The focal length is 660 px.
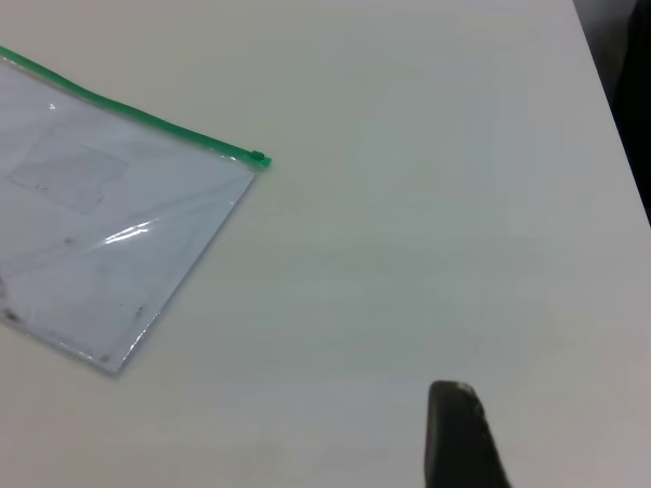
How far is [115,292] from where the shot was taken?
0.53 meters

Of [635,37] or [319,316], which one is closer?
[319,316]

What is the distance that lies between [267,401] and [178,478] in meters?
0.08

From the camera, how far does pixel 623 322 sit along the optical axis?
51.2cm

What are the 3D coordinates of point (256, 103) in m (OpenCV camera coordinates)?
(-0.066, -0.135, 0.630)

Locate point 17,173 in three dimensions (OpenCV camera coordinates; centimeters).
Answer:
(-27.3, -6.3, 58.7)

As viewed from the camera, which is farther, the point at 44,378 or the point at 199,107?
the point at 199,107

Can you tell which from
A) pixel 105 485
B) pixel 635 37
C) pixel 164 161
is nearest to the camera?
pixel 105 485

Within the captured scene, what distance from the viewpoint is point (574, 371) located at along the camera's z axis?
493 millimetres

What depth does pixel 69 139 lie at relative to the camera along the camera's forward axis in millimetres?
608

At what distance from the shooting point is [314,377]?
49.7 cm

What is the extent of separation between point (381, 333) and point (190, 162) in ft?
0.76

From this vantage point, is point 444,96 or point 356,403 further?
point 444,96

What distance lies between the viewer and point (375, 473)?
462mm

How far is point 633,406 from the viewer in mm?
479

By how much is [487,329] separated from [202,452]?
233mm

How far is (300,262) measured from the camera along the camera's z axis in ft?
1.79

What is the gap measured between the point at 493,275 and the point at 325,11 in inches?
13.53

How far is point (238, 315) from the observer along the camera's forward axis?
1.709 feet

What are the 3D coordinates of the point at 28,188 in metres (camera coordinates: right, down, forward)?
(-0.260, -0.048, 0.578)

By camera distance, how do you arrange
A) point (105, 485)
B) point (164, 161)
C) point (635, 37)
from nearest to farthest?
point (105, 485) < point (164, 161) < point (635, 37)

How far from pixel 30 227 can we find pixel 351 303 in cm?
27.8

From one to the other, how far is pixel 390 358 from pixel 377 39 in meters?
0.34
